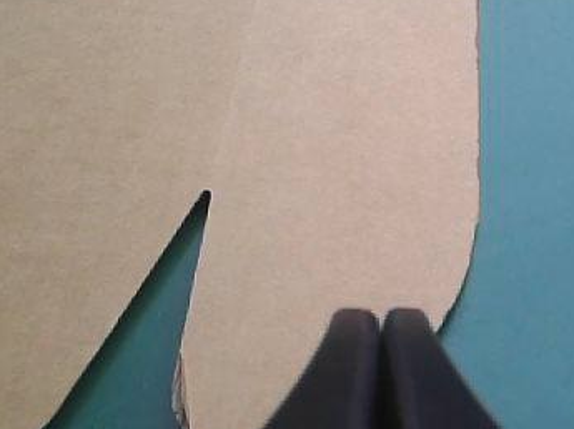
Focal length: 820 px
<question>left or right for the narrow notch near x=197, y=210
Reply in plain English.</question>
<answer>Left, that's it.</answer>
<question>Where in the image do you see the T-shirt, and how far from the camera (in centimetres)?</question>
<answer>I can't spot any T-shirt.</answer>
